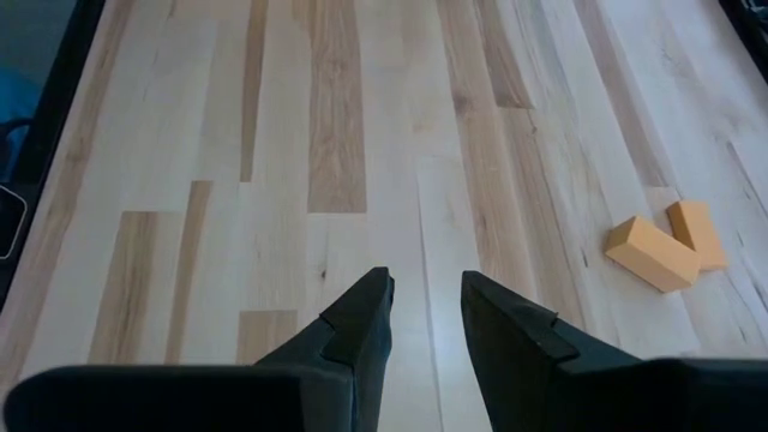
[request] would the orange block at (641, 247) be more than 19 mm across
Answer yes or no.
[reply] yes
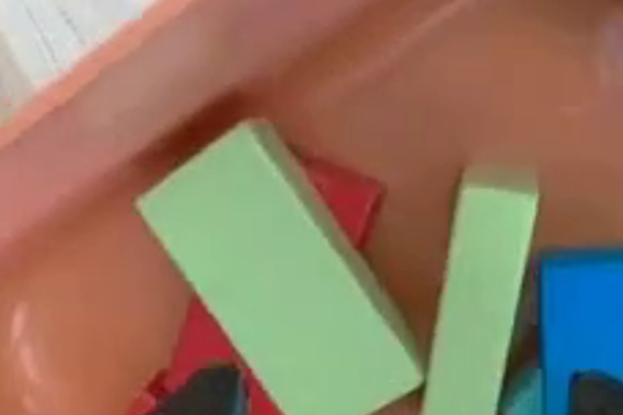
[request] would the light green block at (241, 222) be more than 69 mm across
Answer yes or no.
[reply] no
